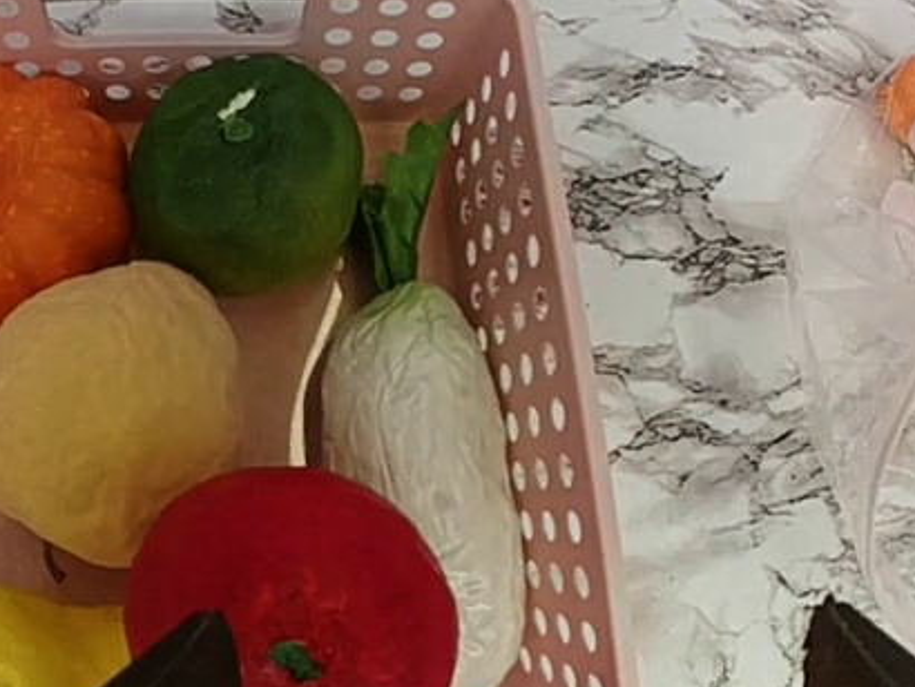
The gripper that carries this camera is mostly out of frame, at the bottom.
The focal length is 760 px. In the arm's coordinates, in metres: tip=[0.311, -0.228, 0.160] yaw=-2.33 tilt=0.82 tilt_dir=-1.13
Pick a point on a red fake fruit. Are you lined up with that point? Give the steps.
Red fake fruit: at (329, 585)
Spot straight below the gripper: (429, 612)
Gap right in the image ≈ -0.021 m
Gap up in the image ≈ 0.006 m
Image right, in the arm's axes = (cos(yaw), sin(yaw)) = (cos(-2.33), sin(-2.33)) = (-0.688, -0.725)
Image up, in the arm's axes = (-sin(yaw), cos(yaw)) = (0.725, -0.688)
Move = gap right × image right + gap up × image up = -0.021 × (-0.688, -0.725) + 0.006 × (0.725, -0.688) = (0.019, 0.011) m
Target = tip + move = (0.311, -0.228) + (0.019, 0.011) = (0.330, -0.217) m
Distance to move = √(0.019² + 0.011²) = 0.022 m
Lined up (within 0.02 m)? 0.022 ≥ 0.02, so no
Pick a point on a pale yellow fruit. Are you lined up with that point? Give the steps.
Pale yellow fruit: at (101, 411)
Spot straight below the gripper: (429, 612)
Gap right in the image ≈ -0.073 m
Gap up in the image ≈ 0.040 m
Image right, in the arm's axes = (cos(yaw), sin(yaw)) = (cos(-2.33), sin(-2.33)) = (-0.688, -0.725)
Image up, in the arm's axes = (-sin(yaw), cos(yaw)) = (0.725, -0.688)
Move = gap right × image right + gap up × image up = -0.073 × (-0.688, -0.725) + 0.040 × (0.725, -0.688) = (0.079, 0.025) m
Target = tip + move = (0.311, -0.228) + (0.079, 0.025) = (0.390, -0.203) m
Distance to move = √(0.079² + 0.025²) = 0.083 m
Lined up (within 0.02 m)? 0.083 ≥ 0.02, so no
